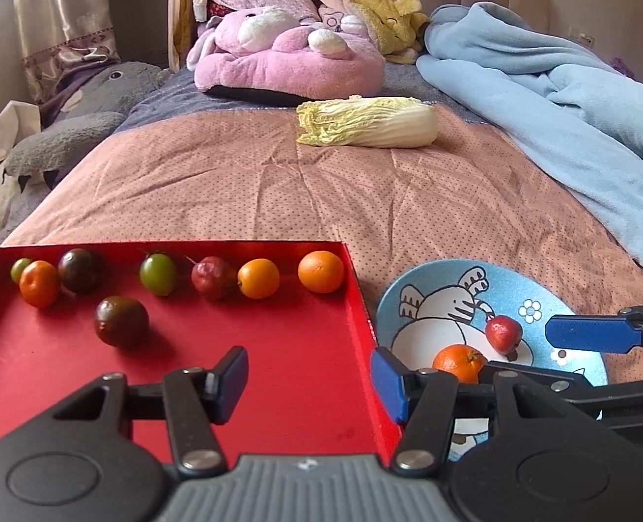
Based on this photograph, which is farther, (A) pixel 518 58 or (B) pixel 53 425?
(A) pixel 518 58

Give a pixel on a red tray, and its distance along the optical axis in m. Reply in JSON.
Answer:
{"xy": [294, 357], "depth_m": 0.247}

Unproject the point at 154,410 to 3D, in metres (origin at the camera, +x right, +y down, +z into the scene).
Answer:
(-0.046, 0.042, 0.088)

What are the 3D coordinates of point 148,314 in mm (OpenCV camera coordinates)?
(-123, 38, 239)

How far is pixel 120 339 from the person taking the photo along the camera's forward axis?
214 mm

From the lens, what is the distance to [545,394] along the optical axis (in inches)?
3.03

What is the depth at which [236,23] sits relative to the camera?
23.51 inches

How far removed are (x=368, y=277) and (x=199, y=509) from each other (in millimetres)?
278

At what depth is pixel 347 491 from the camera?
51 millimetres

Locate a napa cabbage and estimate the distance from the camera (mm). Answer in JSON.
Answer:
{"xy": [368, 122], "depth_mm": 491}

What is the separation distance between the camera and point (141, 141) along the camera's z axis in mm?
466

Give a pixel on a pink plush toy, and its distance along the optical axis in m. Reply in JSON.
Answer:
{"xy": [289, 57], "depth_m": 0.560}

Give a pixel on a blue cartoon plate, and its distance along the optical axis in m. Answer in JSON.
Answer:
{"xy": [530, 311], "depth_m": 0.298}

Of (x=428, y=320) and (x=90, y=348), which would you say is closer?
(x=90, y=348)

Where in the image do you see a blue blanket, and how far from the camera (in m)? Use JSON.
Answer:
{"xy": [574, 106], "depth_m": 0.526}

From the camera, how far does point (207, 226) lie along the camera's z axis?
13.82 inches

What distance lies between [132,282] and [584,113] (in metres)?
0.73

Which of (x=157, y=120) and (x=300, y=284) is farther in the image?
(x=157, y=120)

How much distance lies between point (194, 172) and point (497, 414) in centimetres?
42.2

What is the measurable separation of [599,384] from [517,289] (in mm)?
121

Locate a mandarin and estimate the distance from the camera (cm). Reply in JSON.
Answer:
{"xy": [459, 363], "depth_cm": 22.4}

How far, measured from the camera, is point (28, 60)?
0.92m

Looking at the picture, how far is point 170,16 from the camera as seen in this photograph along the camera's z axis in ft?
3.60
